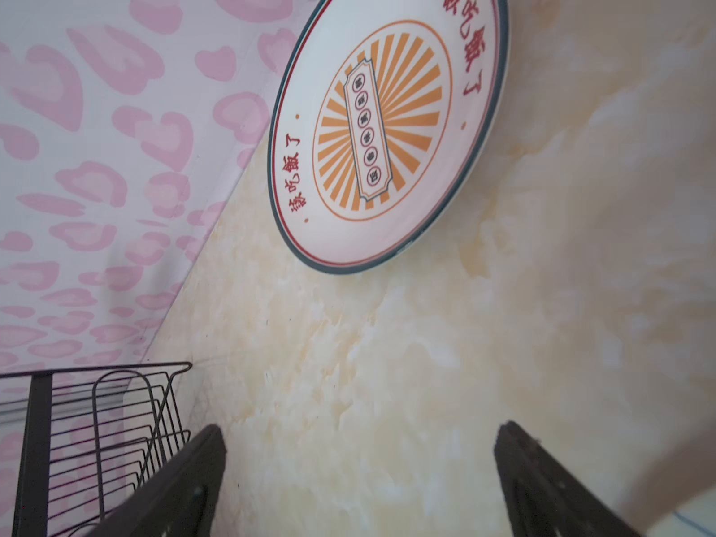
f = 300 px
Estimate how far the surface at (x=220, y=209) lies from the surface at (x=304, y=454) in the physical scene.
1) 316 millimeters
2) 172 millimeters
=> 1
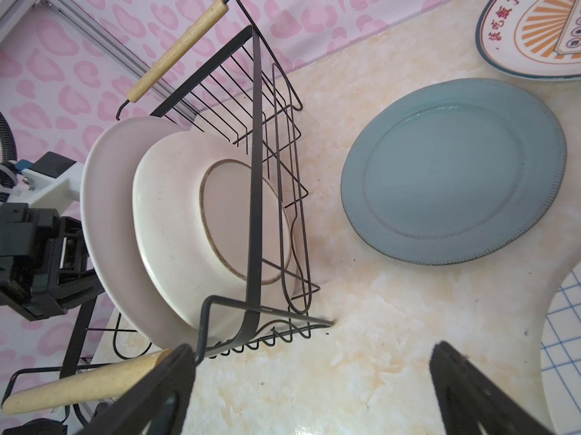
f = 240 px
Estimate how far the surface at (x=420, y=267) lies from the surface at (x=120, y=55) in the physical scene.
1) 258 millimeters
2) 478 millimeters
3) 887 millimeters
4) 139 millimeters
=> 3
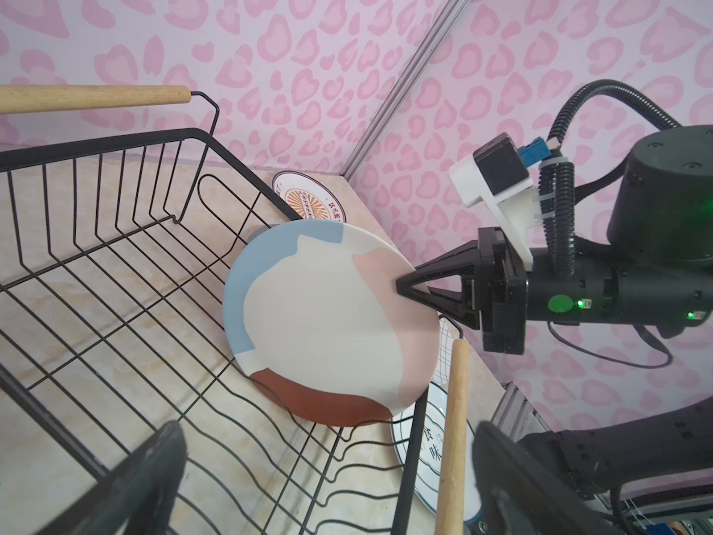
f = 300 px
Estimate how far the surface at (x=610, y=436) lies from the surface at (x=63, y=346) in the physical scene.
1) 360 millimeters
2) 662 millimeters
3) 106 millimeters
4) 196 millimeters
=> 2
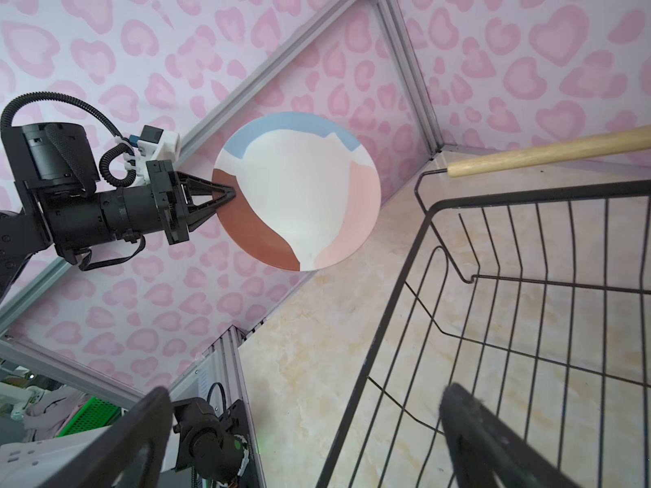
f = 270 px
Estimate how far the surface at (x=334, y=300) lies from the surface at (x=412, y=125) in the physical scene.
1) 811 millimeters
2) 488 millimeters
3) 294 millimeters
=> 2
